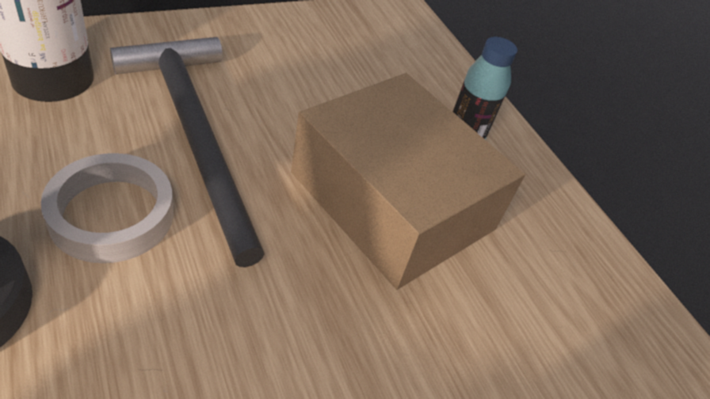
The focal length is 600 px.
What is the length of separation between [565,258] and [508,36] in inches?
61.94

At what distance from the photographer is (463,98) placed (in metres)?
0.599

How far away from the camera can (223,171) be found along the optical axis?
1.720ft

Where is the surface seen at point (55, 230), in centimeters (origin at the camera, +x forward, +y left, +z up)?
(45.6, 22.6, -2.4)

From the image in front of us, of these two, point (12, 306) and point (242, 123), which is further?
point (242, 123)

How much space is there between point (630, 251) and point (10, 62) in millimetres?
605

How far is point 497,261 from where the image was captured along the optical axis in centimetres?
54.1

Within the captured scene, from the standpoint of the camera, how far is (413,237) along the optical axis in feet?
1.485

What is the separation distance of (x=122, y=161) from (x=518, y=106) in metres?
1.410

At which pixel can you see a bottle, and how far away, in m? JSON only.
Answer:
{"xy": [486, 85], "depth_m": 0.575}

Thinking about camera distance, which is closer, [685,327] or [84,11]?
[685,327]

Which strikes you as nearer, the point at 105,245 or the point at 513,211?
the point at 105,245

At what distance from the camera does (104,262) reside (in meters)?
0.471

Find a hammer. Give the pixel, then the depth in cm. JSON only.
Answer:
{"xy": [198, 131], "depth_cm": 55.1}

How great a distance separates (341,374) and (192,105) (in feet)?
0.955

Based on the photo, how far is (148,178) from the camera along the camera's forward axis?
1.682 feet

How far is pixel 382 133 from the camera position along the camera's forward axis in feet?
1.687

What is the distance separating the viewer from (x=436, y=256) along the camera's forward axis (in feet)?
1.660

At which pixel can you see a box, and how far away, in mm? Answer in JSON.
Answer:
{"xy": [402, 176], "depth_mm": 483}

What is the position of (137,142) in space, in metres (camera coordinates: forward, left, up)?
(0.563, 0.203, 0.053)
